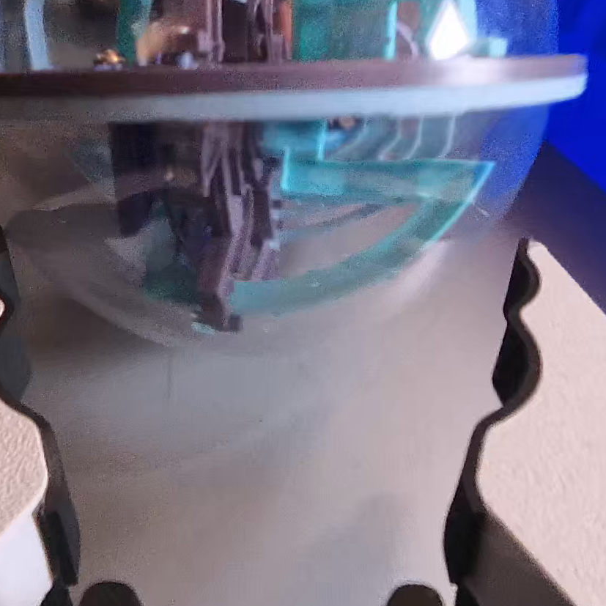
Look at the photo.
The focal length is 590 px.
[request] Give me the depth of the spot at pixel x=300, y=505.
A) 18.4 centimeters B) 69.1 centimeters C) 35.7 centimeters
[reply] A)
[request] Give me the depth of the spot at pixel x=108, y=256.
A) 12.0 centimeters B) 19.5 centimeters
[reply] A)
[request] Give me the depth of the spot at pixel x=314, y=121.
A) 24.3 centimeters B) 10.3 centimeters C) 37.3 centimeters D) 15.8 centimeters
[reply] B)
